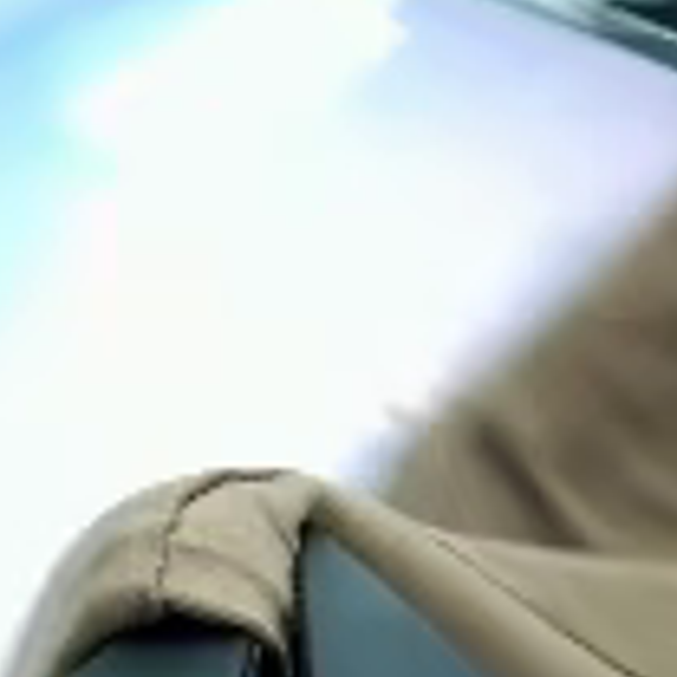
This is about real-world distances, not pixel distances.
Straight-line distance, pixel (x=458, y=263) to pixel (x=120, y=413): 27.6cm.
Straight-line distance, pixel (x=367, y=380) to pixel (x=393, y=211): 19.2cm.
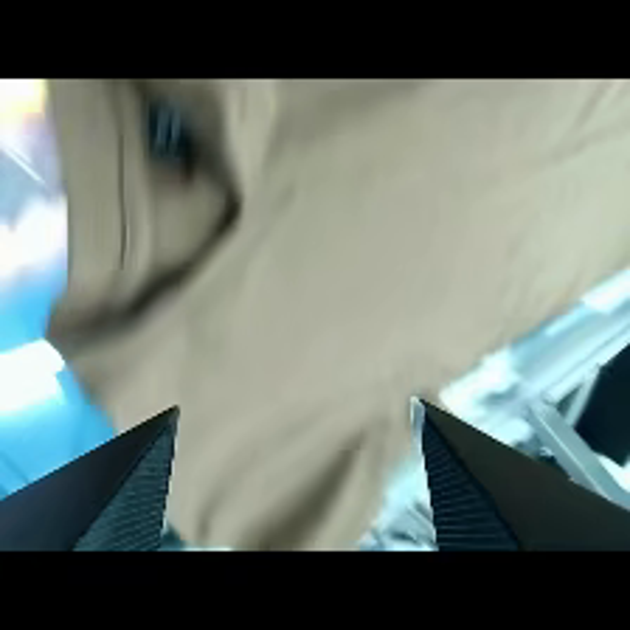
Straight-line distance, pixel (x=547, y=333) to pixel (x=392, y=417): 20.3cm.
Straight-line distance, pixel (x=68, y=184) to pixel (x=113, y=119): 2.7cm.
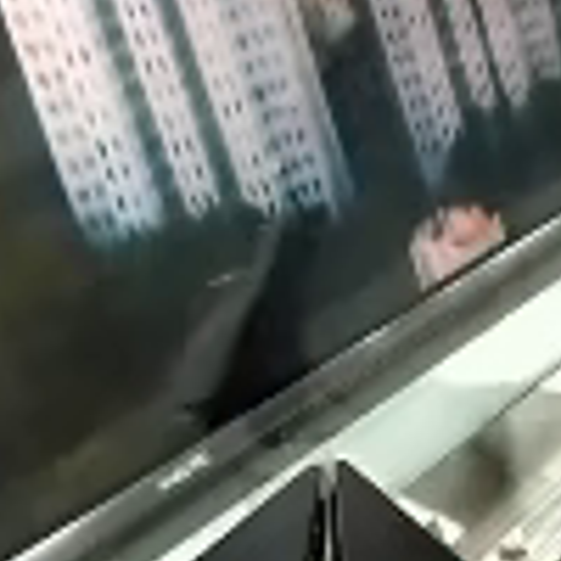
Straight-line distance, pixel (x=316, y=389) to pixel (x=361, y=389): 2.7cm.
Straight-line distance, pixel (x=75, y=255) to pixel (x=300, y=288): 11.6cm.
